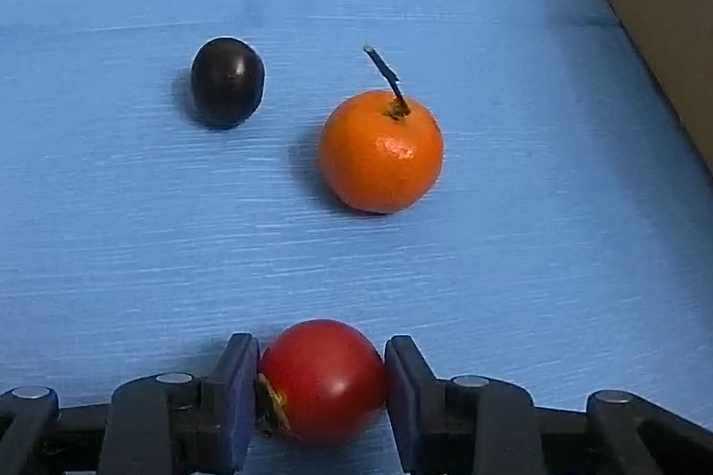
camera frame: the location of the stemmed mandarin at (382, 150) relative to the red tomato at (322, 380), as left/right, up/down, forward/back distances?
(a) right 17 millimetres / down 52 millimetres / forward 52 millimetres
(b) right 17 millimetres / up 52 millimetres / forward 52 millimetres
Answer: b
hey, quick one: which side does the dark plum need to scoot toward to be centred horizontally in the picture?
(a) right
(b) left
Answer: a
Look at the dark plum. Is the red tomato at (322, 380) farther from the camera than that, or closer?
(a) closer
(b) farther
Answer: a
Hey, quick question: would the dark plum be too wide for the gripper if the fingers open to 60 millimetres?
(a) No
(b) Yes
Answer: a
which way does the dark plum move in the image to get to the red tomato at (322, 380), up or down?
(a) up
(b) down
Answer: b
